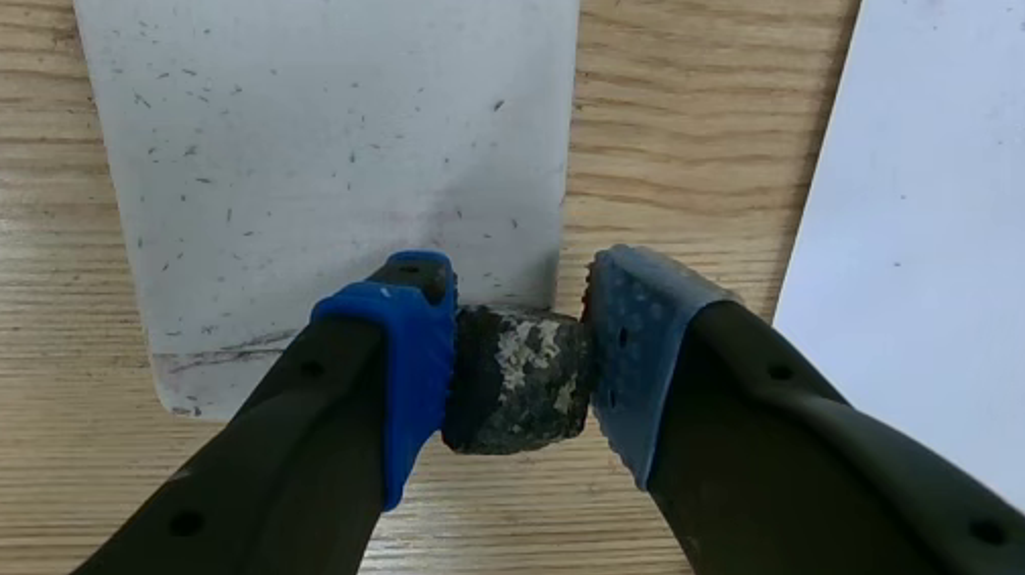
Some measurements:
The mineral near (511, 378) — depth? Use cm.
12.5
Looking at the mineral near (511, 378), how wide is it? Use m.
0.022
